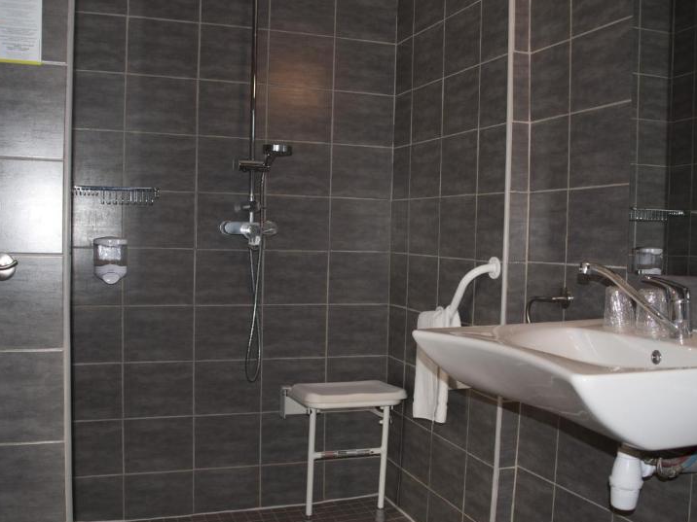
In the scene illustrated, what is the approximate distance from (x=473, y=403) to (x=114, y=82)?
77.2 inches

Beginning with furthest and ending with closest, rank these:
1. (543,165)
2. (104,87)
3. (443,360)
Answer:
(104,87) → (543,165) → (443,360)

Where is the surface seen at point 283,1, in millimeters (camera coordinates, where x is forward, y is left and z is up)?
(3303, 290, 1167)

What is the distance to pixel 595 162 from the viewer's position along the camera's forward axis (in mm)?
2347

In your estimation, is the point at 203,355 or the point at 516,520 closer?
the point at 516,520

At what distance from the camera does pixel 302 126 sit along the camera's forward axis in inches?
132

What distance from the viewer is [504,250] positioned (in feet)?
8.63

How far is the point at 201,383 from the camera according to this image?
3.22 m

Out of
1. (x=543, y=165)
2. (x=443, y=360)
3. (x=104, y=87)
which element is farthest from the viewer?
(x=104, y=87)

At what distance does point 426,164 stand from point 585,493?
4.92ft

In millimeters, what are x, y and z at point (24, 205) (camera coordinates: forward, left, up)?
(2019, 891, 153)

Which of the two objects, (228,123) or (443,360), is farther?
(228,123)

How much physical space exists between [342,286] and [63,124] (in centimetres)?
166

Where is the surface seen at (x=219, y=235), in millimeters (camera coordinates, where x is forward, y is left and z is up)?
(3224, 567, 111)

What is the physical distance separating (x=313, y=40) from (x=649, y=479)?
7.58 feet

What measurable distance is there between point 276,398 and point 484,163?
1.42m

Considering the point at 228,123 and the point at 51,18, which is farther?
the point at 228,123

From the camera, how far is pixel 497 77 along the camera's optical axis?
8.80ft

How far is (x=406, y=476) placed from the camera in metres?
3.28

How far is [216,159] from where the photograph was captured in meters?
3.22

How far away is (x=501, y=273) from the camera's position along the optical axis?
8.66 feet

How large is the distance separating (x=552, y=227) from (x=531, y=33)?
72cm

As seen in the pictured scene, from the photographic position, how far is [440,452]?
2998 mm
